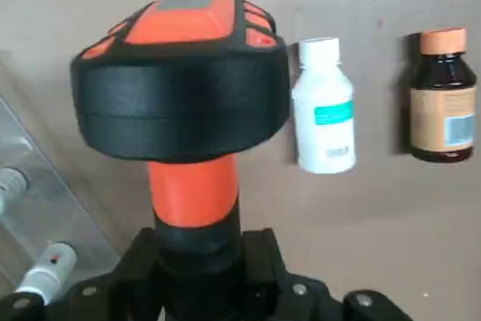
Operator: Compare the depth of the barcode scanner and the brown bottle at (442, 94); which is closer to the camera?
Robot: The barcode scanner
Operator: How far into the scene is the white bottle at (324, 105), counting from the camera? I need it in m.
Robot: 0.253 m
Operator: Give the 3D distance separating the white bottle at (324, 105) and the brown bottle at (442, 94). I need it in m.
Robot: 0.088 m
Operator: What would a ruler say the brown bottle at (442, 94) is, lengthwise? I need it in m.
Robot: 0.099 m
